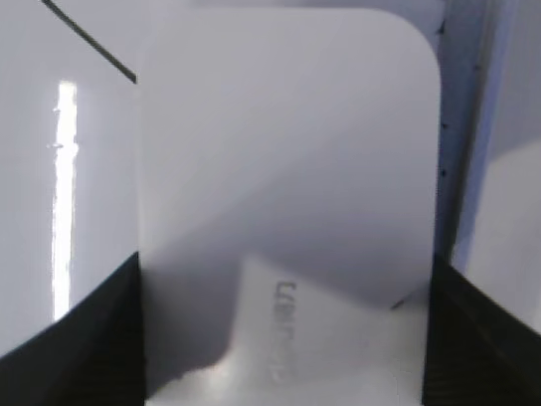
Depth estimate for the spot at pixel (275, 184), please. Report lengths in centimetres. 9.9 cm
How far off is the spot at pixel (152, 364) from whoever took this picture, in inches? 4.2 in
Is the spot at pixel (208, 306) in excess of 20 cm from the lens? no
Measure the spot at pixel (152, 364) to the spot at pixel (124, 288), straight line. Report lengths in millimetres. 21 mm
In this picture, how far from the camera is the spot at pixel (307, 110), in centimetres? 9.6 cm
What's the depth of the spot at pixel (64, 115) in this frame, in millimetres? 163 mm
